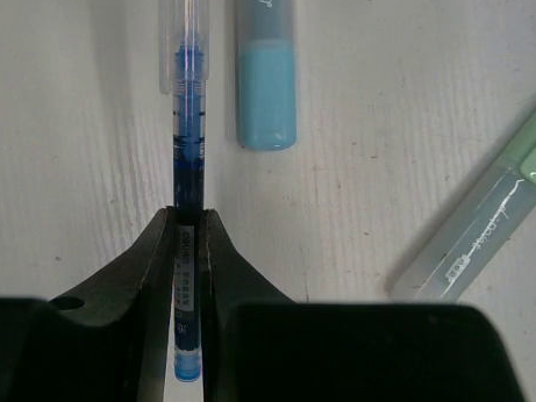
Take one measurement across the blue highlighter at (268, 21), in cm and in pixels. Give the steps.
True size ≈ 2.3 cm
Edge pixels: (237, 22), (292, 21)
Size in pixels = sqrt((292 - 237)^2 + (22 - 21)^2) = 55 px
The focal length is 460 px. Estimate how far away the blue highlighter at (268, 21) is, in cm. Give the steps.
Depth = focal length * true size / size in pixels = 460 * 2.3 / 55 = 19.2 cm
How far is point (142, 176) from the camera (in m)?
0.212
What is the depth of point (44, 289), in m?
0.217
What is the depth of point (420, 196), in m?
0.203
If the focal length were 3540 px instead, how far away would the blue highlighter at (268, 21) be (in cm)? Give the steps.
Depth = focal length * true size / size in pixels = 3540 * 2.3 / 55 = 148.0 cm
